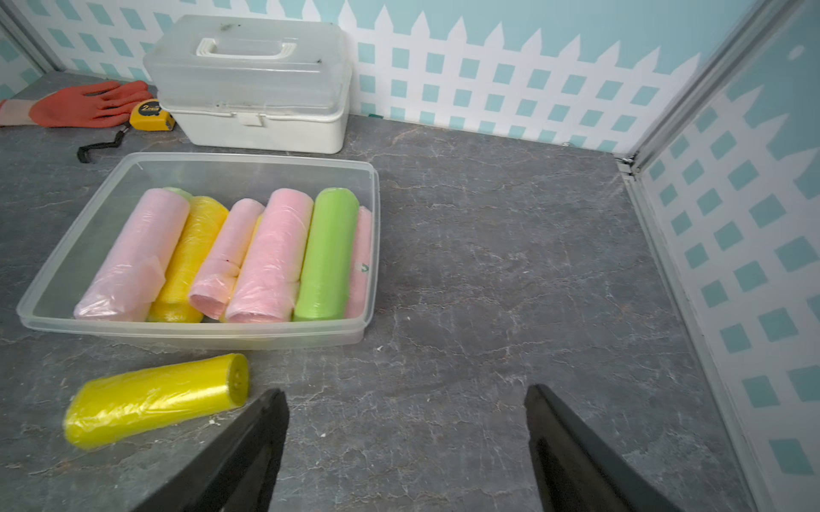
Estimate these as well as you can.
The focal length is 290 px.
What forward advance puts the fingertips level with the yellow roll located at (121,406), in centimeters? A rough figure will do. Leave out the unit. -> 10
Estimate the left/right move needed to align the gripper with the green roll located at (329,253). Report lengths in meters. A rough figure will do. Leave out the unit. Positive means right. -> -0.08
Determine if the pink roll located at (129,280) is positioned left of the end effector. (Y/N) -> Y
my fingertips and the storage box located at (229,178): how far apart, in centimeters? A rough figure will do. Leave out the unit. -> 38
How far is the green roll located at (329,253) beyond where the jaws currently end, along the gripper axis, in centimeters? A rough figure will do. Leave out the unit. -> 20
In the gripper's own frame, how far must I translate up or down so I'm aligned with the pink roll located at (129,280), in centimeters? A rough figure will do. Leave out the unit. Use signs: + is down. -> 5
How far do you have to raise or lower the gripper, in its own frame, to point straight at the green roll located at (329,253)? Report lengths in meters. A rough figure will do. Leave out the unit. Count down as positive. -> 0.05
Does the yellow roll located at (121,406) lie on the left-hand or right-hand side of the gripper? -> left
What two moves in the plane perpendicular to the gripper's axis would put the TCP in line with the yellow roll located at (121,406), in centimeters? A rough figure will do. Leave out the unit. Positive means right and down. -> [-25, 14]
